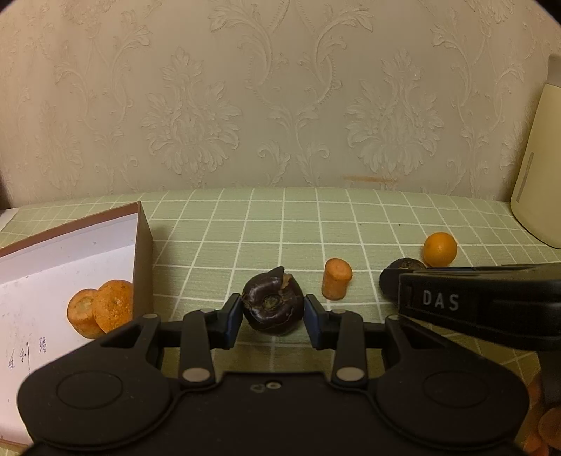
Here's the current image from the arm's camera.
In terms of distance to the camera, between the point at (268, 194) and the point at (460, 353) the larger belongs to the point at (268, 194).
The depth of the point at (272, 209) is 27.3 cm.
The point at (276, 191) is at a depth of 30.2 cm.
From the lens, the point at (258, 17) is about 21.1 cm away.
The estimated depth of the point at (479, 125) from the camera is 25.5 cm.
The point at (428, 292) lies at roughly 9.4 cm from the camera.
A string stretched from the point at (479, 125) to the point at (428, 292) would measure 32.7 cm.
